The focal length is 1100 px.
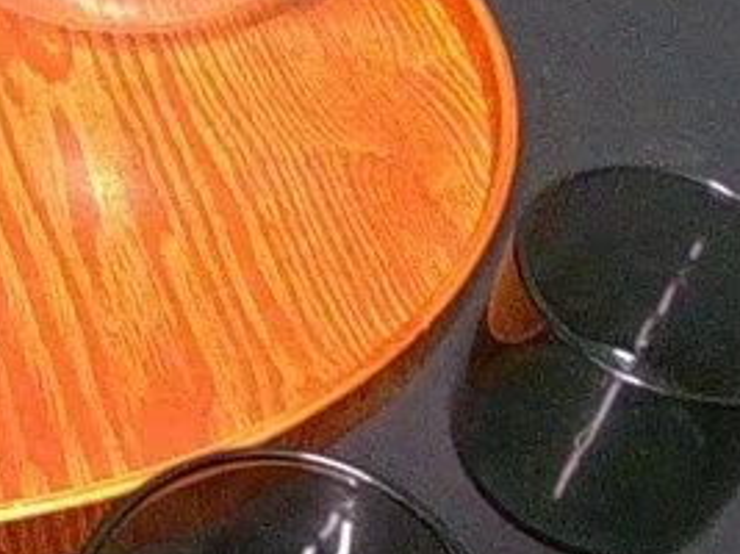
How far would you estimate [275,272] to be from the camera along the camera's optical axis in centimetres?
28.2

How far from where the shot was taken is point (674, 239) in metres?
0.259

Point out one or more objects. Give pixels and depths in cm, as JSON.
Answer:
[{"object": "tray", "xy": [45, 250], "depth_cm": 27.5}]

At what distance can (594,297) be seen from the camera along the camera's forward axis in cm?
27.3

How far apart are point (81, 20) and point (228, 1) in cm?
4.5

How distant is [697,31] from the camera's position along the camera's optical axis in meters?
0.396

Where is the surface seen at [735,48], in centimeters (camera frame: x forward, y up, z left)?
(39.2, 7.9, -12.4)

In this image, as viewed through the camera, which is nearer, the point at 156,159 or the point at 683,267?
the point at 683,267

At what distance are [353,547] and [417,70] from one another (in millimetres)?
198

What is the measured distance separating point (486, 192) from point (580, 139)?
0.157 ft

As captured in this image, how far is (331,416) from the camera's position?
0.795ft

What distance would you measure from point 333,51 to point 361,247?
0.087 m

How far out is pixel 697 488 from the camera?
22.6 centimetres

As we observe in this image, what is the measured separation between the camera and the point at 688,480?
0.734ft

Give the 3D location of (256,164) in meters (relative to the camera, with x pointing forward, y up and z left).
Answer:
(0.309, 0.032, 0.033)

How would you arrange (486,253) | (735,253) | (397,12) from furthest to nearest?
(397,12) > (486,253) > (735,253)

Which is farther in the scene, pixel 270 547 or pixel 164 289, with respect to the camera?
pixel 164 289

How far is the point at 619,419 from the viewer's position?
8.39 inches
